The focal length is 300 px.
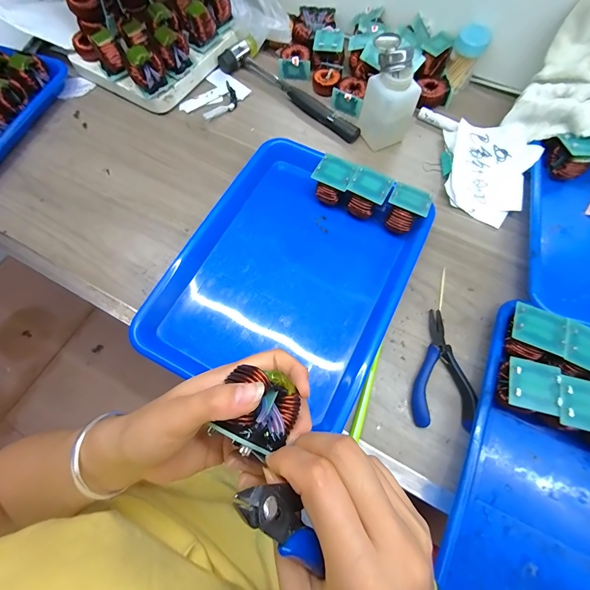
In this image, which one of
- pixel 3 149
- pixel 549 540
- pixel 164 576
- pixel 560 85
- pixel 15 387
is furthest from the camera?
pixel 15 387

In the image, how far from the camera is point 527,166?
1.341 ft

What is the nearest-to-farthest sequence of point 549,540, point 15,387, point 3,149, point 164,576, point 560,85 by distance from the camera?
1. point 164,576
2. point 549,540
3. point 560,85
4. point 3,149
5. point 15,387

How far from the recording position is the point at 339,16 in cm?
51.1

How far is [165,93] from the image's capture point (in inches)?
18.06

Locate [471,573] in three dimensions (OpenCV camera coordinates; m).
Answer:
(0.156, 0.246, 0.266)

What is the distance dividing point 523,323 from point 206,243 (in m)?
0.360

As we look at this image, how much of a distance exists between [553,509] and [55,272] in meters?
0.601

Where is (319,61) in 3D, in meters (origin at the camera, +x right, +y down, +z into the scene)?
(0.040, -0.381, 0.489)

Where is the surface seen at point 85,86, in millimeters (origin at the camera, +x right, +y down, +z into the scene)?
(-354, -352, 507)

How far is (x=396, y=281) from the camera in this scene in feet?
1.146

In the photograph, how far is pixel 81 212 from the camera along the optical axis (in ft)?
1.357

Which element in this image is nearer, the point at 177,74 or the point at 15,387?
the point at 177,74

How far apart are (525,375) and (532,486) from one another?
11.0cm

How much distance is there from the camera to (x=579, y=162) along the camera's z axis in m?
0.393

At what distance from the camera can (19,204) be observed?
41.7 centimetres

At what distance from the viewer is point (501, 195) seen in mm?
406

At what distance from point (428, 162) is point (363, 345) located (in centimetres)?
30.3

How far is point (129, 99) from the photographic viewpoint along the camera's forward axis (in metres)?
0.476

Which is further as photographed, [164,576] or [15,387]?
[15,387]

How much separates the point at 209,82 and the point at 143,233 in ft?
0.999

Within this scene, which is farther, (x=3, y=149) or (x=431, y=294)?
(x=3, y=149)

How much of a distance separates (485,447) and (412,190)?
0.951 ft
